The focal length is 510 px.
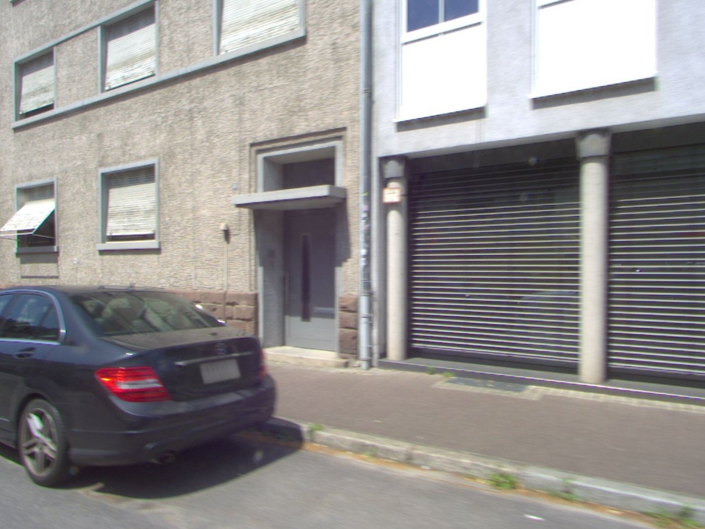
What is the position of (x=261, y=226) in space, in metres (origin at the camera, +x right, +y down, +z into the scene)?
(-1.49, -0.61, 8.24)

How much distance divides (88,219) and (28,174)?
285 cm

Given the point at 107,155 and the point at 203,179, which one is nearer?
the point at 203,179

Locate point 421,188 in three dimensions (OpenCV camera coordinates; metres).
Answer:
(0.96, -1.03, 7.24)

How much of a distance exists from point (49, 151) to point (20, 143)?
4.70ft

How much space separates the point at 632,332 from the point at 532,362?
3.97 feet

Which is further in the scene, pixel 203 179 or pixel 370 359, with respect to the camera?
pixel 203 179

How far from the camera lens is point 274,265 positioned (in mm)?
8350

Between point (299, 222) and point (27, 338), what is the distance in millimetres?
4898

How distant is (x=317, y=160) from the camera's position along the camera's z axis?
322 inches

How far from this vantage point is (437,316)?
7.14 m

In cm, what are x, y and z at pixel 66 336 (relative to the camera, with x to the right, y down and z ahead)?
(-208, 50, 361)

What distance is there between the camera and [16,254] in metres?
12.5

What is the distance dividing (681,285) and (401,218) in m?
3.31

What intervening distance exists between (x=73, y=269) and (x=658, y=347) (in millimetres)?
11076

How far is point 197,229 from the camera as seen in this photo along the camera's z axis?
904 centimetres

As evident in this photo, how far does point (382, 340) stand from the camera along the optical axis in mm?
7140

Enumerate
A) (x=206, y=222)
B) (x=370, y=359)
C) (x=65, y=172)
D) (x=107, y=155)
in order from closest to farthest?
(x=370, y=359) < (x=206, y=222) < (x=107, y=155) < (x=65, y=172)

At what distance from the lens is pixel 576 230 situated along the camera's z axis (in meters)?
6.21

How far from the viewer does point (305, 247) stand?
8.29 meters

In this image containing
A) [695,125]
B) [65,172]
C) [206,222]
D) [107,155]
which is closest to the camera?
[695,125]

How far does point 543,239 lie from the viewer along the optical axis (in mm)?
6413
